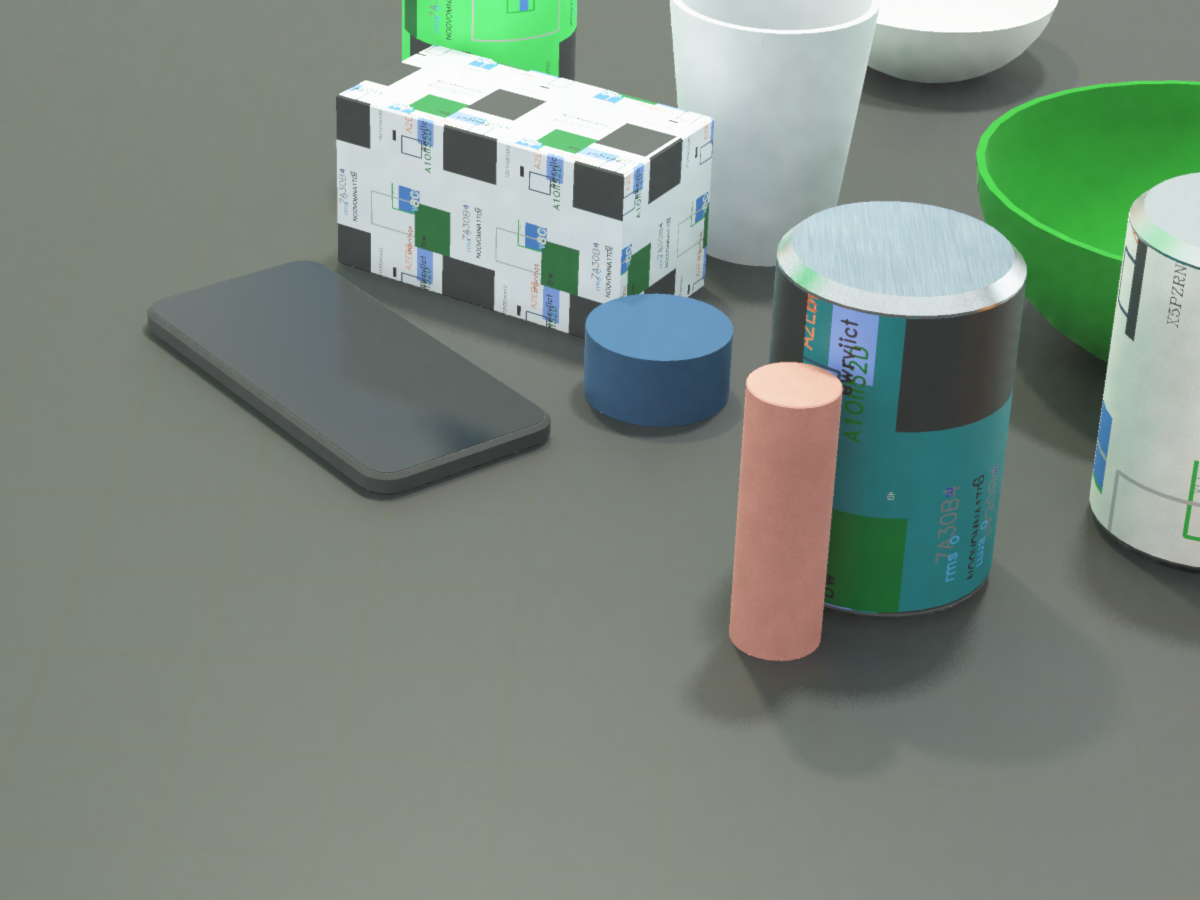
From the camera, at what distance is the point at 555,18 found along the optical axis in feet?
3.511

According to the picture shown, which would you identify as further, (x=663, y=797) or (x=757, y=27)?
(x=757, y=27)

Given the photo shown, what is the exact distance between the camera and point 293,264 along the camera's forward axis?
1.032 metres

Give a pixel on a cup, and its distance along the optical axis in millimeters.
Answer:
(771, 109), 1023 millimeters

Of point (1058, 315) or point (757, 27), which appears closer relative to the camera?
point (1058, 315)

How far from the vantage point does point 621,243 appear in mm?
978

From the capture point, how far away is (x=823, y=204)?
105.8cm

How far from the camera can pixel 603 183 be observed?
38.23 inches

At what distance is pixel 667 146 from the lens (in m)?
0.988

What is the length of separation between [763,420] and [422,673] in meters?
0.126

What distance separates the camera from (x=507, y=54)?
1.066m

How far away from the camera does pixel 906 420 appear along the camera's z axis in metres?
0.810

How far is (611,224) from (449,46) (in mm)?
132

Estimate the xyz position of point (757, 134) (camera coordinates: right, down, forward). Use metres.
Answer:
(0.058, -0.117, 1.030)

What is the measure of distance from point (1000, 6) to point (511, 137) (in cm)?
36.4

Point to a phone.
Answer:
(349, 376)

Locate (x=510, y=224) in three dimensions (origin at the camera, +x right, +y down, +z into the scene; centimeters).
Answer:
(-3.2, -8.1, 100.1)

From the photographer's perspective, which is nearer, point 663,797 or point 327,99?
point 663,797

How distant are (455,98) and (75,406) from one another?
184mm
